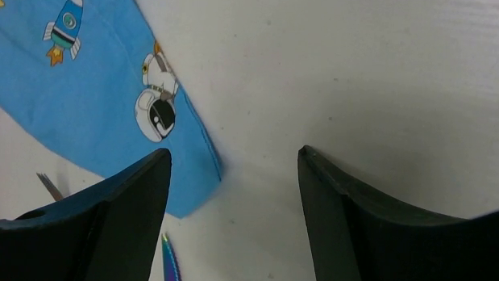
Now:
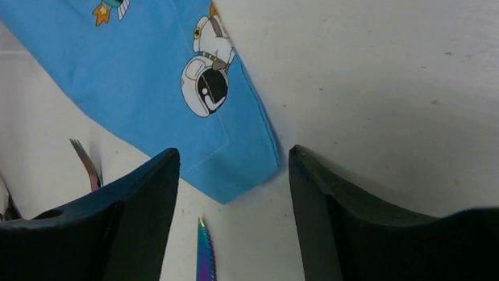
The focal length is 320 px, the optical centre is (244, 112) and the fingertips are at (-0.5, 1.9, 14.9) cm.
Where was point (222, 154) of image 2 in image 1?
[175, 174]
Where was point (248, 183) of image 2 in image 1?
[199, 198]
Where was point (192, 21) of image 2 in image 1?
[139, 58]
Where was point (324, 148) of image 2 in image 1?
[256, 161]
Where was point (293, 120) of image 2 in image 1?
[230, 140]
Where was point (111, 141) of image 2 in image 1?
[77, 172]
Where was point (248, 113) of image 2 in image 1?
[194, 136]
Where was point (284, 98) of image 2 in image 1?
[221, 122]
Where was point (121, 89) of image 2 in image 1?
[82, 122]
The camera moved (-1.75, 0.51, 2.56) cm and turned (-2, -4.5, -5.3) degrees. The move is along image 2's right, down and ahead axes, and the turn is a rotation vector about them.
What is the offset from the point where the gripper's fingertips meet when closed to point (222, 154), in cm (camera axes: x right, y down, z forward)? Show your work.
In image 1: (175, 174)
Lens distortion: small
With the camera's turn undone = (175, 174) rotated by (2, 4.5, 5.3) degrees = (196, 156)
Shift in x = 196 - 222 = -26 px
Pixels from centre = 196 - 244 = -48 px
Depth = (focal length × move right - pixels from centre × move ahead) / shift = (320 × (-1.75) - (-48) × 2.56) / (-26) = (-560 - (-122.88)) / (-26) = -437.12 / (-26) = 16.8 cm
Right of the camera = (x - centre x) × depth / focal length = (222 - 244) × 16.8 / 320 = -1.2 cm
Down from the camera = (y - centre y) × depth / focal length = (154 - 112) × 16.8 / 320 = 2.2 cm
Offset = (right, down, depth) - fingertips = (-1.2, 2.2, 16.8) - (-0.5, 1.9, 14.9) = (-0.7, 0.3, 1.9) cm
Would the fingertips close on that exact spot? maybe
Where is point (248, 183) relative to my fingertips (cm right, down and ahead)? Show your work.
In image 1: (199, 198)
Lens distortion: small
With the camera's turn undone = (199, 198) rotated by (2, 4.5, 5.3) degrees = (218, 182)
Shift in x = 218 - 248 = -30 px
Pixels from centre = 218 - 244 = -26 px
Depth = (focal length × move right - pixels from centre × move ahead) / shift = (320 × (-1.75) - (-26) × 2.56) / (-30) = (-560 - (-66.56)) / (-30) = -493.44 / (-30) = 16.4 cm
Right of the camera = (x - centre x) × depth / focal length = (248 - 244) × 16.4 / 320 = 0.2 cm
Down from the camera = (y - centre y) × depth / focal length = (183 - 112) × 16.4 / 320 = 3.6 cm
Offset = (right, down, depth) - fingertips = (0.2, 3.6, 16.4) - (-0.5, 1.9, 14.9) = (0.7, 1.7, 1.5) cm
Would the fingertips close on that exact spot? no
